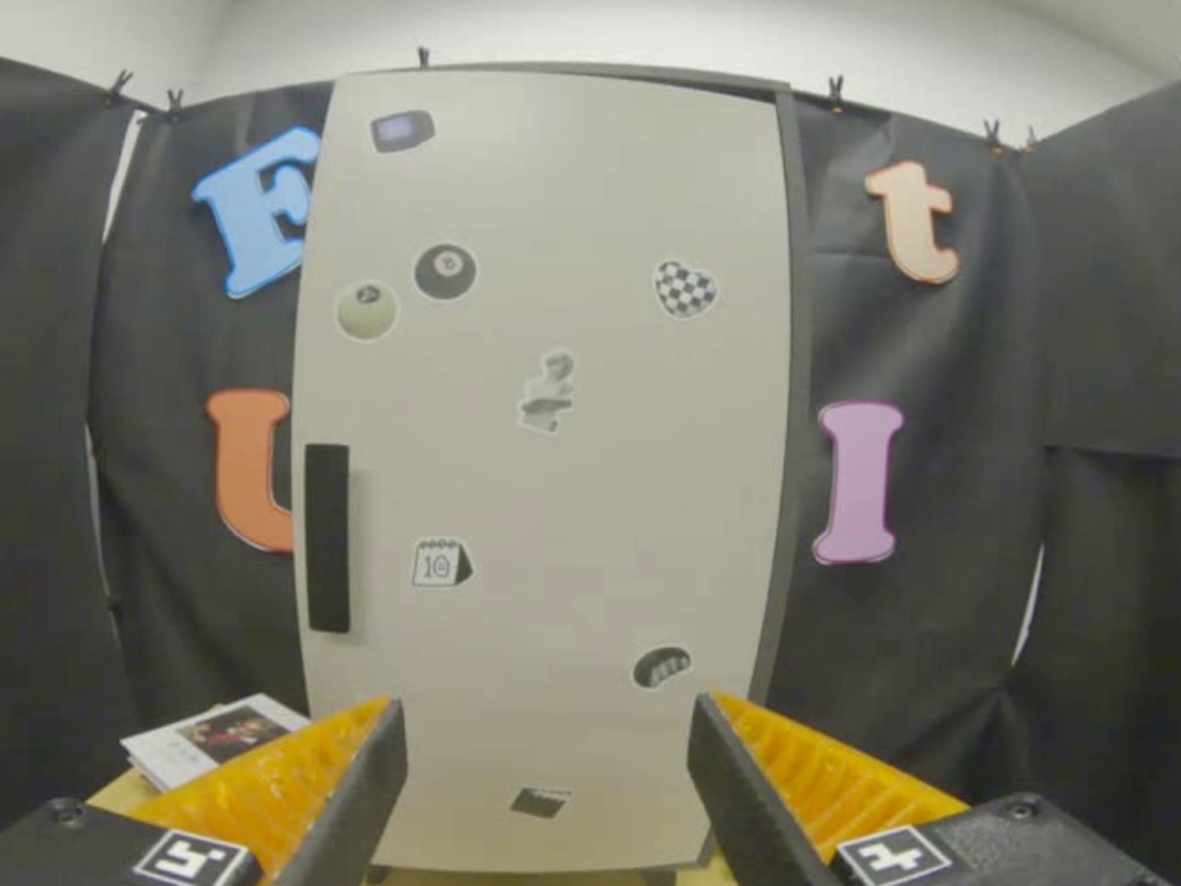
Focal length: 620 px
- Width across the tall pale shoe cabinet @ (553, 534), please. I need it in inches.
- 14.6 inches.
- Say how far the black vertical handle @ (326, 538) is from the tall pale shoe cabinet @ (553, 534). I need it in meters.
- 0.170 meters.
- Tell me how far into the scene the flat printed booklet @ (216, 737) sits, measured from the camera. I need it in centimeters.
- 70.6 centimeters.
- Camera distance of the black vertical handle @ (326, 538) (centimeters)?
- 44.6 centimeters.
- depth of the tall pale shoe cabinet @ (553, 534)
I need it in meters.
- 0.454 meters.
